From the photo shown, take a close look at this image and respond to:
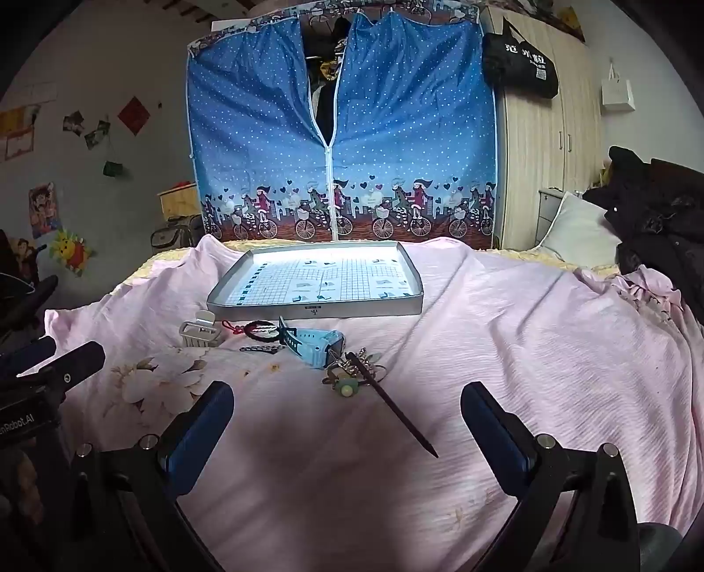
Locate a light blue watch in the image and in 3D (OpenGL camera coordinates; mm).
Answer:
(315, 346), at (-37, -45, -308)

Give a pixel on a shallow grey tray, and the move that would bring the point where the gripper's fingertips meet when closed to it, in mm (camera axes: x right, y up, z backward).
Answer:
(365,306), offset (25, 37, -259)

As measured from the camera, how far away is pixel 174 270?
0.55 metres

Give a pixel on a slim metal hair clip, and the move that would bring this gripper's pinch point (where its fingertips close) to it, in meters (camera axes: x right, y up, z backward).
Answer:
(260, 349), offset (-0.110, -0.016, -0.192)

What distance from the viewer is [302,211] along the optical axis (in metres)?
1.19

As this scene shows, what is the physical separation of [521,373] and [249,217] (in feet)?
4.31

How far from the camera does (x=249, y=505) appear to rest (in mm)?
151

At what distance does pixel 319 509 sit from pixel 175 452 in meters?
0.14

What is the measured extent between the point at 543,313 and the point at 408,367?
0.811 feet

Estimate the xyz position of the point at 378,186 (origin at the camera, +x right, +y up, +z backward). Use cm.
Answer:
(13.0, 51.6, -107.8)

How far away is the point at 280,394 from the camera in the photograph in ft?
0.81

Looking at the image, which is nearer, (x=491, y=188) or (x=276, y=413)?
(x=276, y=413)

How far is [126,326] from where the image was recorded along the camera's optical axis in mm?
338

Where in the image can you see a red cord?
(231,328)

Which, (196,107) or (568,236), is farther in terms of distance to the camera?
(196,107)

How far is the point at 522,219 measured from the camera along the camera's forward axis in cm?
110.4

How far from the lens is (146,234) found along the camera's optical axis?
75.40 inches

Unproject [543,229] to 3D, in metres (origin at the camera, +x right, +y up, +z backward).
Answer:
(0.963, 0.378, -1.036)

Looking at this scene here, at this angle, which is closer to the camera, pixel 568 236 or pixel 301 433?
pixel 301 433

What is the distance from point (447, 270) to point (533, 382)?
32.3 centimetres

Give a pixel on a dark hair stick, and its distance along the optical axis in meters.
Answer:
[388,401], 0.241 meters

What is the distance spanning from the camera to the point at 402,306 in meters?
0.39

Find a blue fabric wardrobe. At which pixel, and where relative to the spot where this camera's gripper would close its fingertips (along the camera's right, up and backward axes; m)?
(264, 132), offset (-0.387, 0.845, -0.895)
